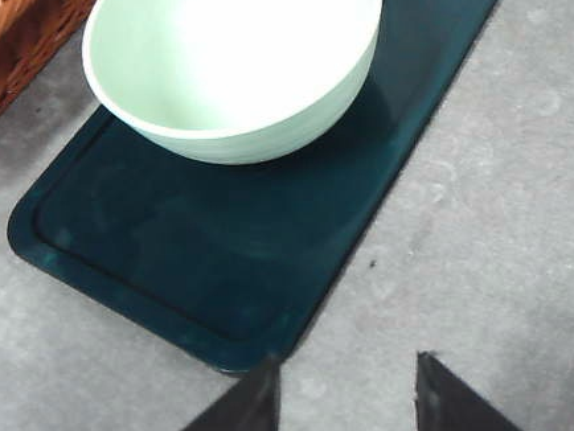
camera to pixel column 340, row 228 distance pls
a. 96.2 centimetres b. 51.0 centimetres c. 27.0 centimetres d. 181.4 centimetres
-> c
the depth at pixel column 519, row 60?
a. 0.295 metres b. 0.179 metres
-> a
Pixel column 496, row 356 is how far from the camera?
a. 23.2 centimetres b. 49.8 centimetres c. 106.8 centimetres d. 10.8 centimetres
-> a
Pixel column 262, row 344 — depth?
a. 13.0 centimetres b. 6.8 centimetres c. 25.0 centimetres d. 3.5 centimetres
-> c
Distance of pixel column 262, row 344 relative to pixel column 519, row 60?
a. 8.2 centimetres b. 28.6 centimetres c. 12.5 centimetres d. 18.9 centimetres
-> d
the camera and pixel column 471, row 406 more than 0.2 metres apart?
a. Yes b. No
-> b
